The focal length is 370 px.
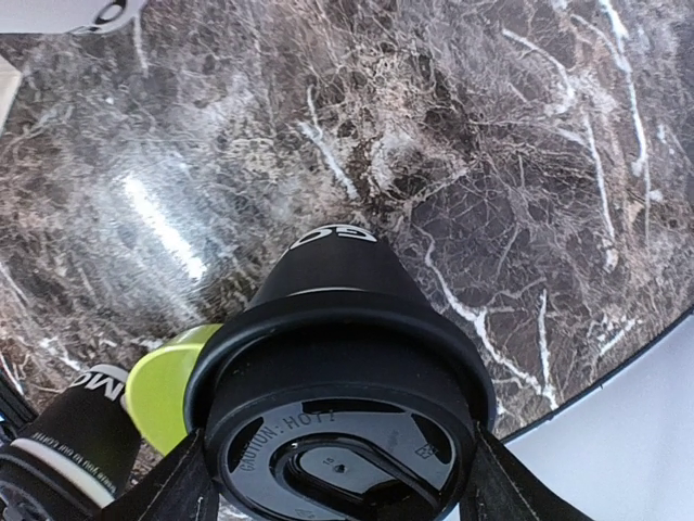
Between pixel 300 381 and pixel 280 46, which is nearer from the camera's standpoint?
pixel 300 381

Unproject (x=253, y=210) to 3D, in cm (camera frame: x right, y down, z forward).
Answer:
(-4.4, -2.7, 19.2)

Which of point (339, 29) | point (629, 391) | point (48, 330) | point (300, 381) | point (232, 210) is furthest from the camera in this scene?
point (629, 391)

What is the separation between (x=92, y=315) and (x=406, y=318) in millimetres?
232

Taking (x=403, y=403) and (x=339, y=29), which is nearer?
(x=403, y=403)

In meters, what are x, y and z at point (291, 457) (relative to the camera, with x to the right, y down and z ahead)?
(-0.011, 0.047, 0.080)

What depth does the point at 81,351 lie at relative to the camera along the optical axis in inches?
9.07

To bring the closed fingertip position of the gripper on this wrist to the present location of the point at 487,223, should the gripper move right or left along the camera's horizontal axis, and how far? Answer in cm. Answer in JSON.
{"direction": "right", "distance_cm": 8.3}

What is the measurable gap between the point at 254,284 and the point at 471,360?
0.486 ft

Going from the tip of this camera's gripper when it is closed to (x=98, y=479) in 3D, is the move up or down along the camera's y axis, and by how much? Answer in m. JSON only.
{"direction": "down", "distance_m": 0.071}

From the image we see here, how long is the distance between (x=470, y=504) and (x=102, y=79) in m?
0.25

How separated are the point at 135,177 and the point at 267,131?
8.1 centimetres

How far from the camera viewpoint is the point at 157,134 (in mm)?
175

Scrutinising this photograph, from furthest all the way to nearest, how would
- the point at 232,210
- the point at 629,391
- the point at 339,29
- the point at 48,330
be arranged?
1. the point at 629,391
2. the point at 48,330
3. the point at 232,210
4. the point at 339,29

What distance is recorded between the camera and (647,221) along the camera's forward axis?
0.19 meters

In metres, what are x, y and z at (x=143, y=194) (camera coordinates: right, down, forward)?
(-0.109, -0.037, 0.188)

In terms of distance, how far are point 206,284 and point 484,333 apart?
173 mm

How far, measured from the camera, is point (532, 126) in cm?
17.2

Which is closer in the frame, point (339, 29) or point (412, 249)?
point (339, 29)

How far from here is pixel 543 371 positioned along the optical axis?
9.23 inches

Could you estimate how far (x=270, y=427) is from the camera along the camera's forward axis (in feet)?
0.25

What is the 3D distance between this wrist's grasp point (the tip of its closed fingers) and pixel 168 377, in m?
0.12

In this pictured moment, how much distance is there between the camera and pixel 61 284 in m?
0.21

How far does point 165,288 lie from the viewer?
0.21 meters

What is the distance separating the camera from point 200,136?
0.18 m

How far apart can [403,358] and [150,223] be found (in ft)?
0.57

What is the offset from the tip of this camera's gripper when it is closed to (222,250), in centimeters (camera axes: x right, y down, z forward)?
(-6.4, -5.8, 10.7)
